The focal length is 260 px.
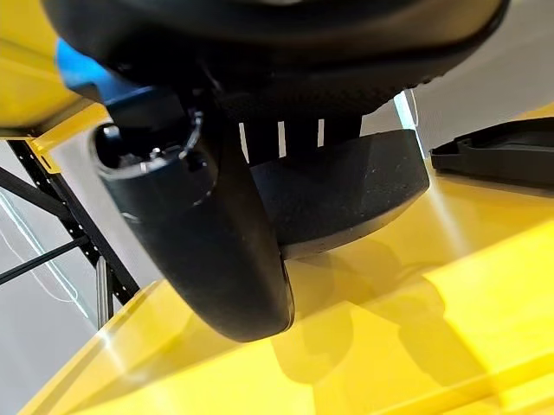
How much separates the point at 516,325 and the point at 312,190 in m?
0.128

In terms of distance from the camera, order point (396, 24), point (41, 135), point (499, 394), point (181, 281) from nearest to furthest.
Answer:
point (396, 24)
point (181, 281)
point (499, 394)
point (41, 135)

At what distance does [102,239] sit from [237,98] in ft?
2.359

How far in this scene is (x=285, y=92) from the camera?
5.5 cm

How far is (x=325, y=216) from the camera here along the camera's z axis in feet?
0.264

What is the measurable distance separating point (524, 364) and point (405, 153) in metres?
0.107

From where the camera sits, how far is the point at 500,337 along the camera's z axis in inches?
4.77

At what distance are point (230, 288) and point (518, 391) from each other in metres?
0.129

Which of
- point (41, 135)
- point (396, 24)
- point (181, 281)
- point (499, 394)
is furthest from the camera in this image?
point (41, 135)

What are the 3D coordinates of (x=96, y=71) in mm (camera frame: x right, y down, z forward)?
(-33, -27, 48)

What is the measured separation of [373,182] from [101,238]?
0.720 metres

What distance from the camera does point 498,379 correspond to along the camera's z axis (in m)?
0.108

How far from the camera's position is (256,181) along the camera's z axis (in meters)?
0.083

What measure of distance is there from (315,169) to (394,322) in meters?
0.125

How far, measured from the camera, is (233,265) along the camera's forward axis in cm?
6.8

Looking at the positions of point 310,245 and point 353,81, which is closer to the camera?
point 353,81

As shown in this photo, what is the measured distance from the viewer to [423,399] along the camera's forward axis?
0.373ft

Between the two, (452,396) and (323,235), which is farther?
(452,396)

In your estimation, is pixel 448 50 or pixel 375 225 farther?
pixel 375 225

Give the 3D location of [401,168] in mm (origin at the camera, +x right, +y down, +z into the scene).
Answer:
(41, -15, 84)

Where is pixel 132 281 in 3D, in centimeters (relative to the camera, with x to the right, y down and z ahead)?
(-37.0, 17.3, 67.5)

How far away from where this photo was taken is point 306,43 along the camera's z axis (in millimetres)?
44

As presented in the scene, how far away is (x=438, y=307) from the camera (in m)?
0.154
